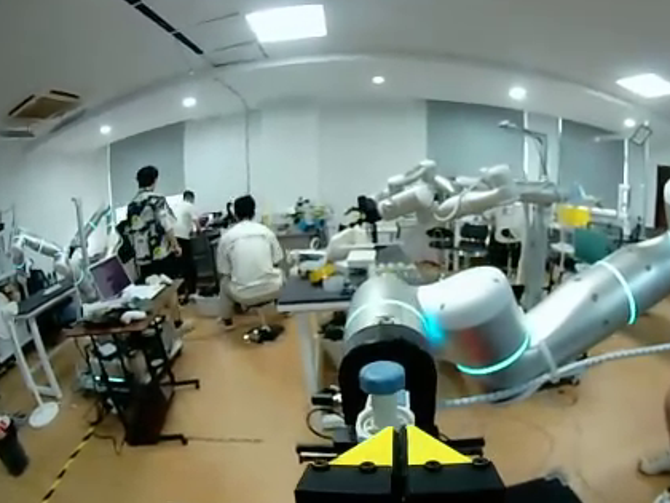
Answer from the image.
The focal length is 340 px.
1. I need the depth offset of the spot at (474, 69) relative to the spot at (508, 192), please.
A. 3.78 m B. 7.54 m C. 0.95 m D. 1.89 m
D
2. Which one's nearer, the spot at (484, 160) or the spot at (168, 334)?
A. the spot at (168, 334) B. the spot at (484, 160)
A
3. Let me check the distance from the spot at (168, 334) to the spot at (198, 280).
A. 2.13 m B. 1.04 m
A
4. From where this photo was taken, how far away is the spot at (466, 47)?
A. 2.74 m B. 25.22 m C. 12.04 m D. 5.74 m
A
